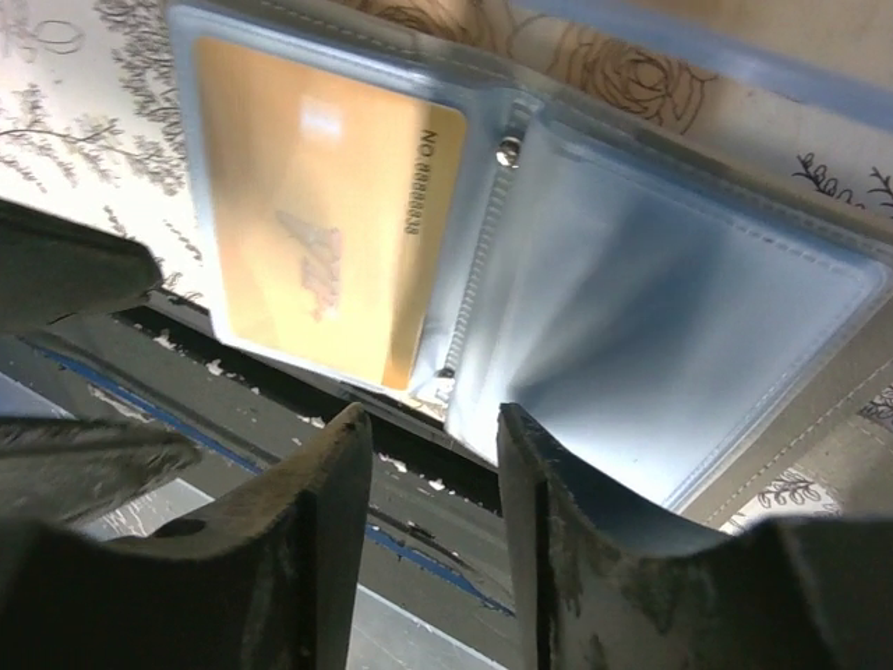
**Question:** Lateral avoidance of the orange-yellow credit card: which direction should the gripper move?
**Answer:** right

**Question:** Is the orange-yellow credit card on the right-hand or left-hand side of the card holder seen at (671,300) in this picture?
**Answer:** left

**Question:** In the wrist camera image, which vertical direction is the card holder seen at (671,300) from the orange-yellow credit card? Reply with down or up.
**Answer:** down

